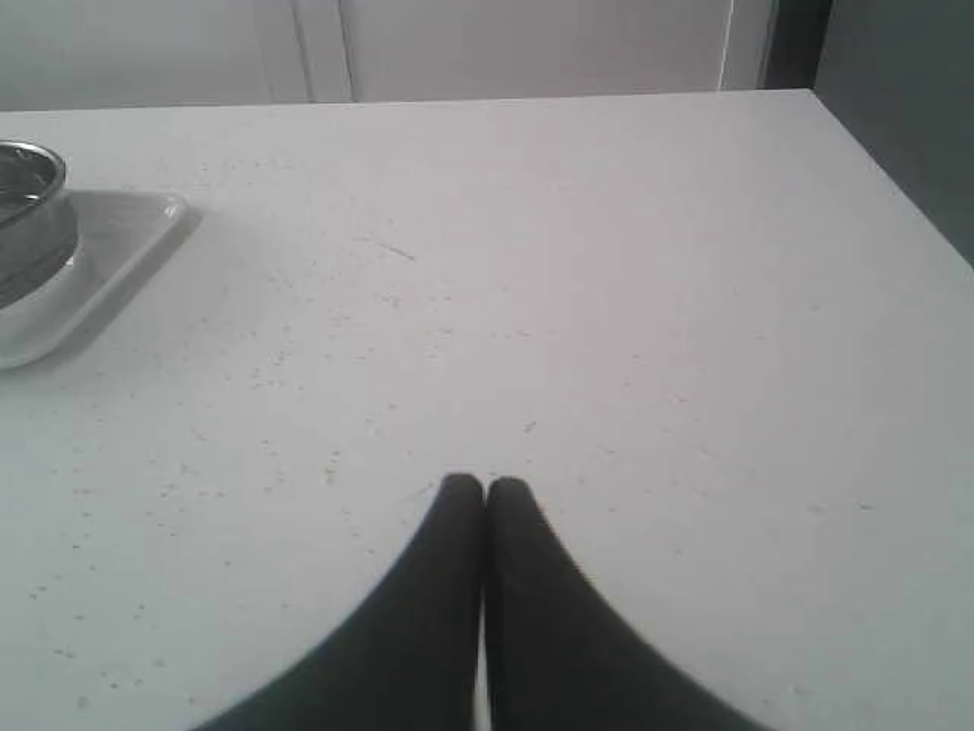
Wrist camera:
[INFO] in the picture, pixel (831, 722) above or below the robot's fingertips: below
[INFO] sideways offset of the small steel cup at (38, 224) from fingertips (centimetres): 25.6 left
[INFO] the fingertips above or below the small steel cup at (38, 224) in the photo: below
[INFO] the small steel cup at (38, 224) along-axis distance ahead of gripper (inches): 13.3
